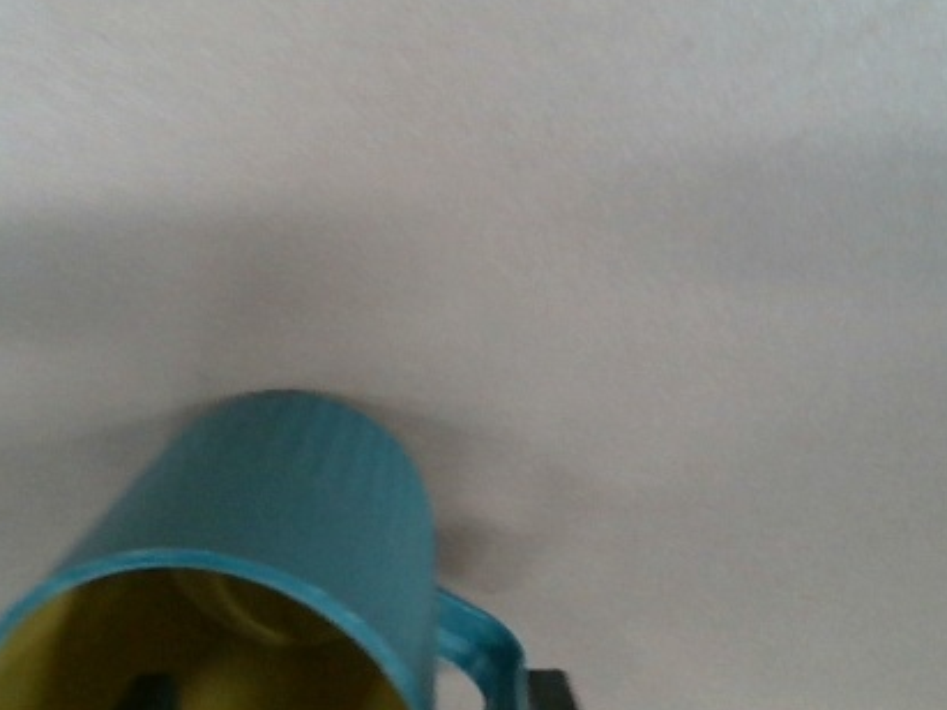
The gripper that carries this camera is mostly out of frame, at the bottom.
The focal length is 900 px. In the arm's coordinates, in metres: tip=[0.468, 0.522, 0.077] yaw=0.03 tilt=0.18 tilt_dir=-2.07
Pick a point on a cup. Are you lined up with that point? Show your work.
Cup: at (291, 496)
Going straight down, the gripper lands at: (389, 537)
Error right in the picture ≈ -0.011 m
Error up in the picture ≈ 0.038 m
Picture right, in the arm's axes = (cos(yaw), sin(yaw)) = (cos(0.03), sin(0.03)) = (1.000, 0.030)
Picture up, in the arm's axes = (-sin(yaw), cos(yaw)) = (-0.030, 1.000)
Move = error right × picture right + error up × picture up = -0.011 × (1.000, 0.030) + 0.038 × (-0.030, 1.000) = (-0.012, 0.038) m
New position = tip + move = (0.468, 0.522) + (-0.012, 0.038) = (0.456, 0.560) m
Distance to move = √((-0.012)² + 0.038²) = 0.040 m
Lined up (within 0.02 m)? 0.040 ≥ 0.02, so no
